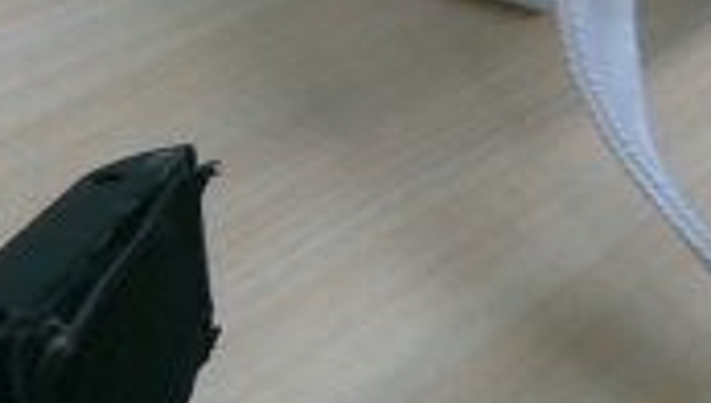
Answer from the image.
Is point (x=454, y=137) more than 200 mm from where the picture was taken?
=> no
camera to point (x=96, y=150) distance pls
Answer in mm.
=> around 161 mm
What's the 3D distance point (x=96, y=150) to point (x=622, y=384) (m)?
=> around 0.098 m
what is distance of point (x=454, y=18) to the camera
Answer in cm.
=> around 18.5 cm
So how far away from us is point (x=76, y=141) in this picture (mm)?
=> around 162 mm
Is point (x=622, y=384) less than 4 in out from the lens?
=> no
